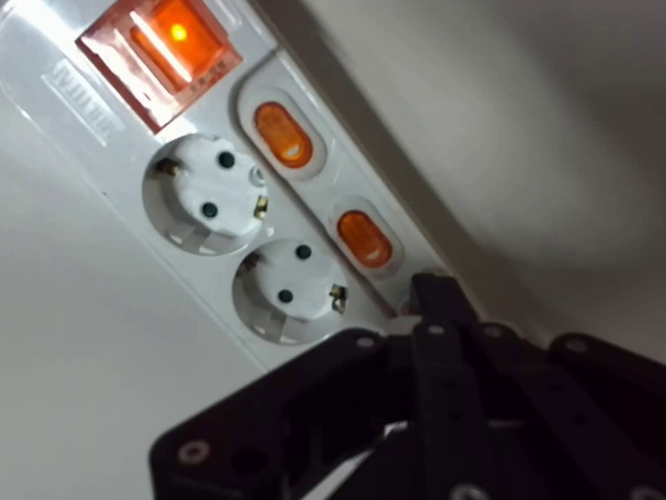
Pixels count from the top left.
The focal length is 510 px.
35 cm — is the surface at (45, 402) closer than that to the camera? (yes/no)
yes
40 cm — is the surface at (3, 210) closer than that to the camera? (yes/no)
yes
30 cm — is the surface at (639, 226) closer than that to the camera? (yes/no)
yes
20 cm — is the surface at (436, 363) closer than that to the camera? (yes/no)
yes
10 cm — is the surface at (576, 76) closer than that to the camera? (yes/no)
no
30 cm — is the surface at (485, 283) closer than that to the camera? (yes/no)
yes
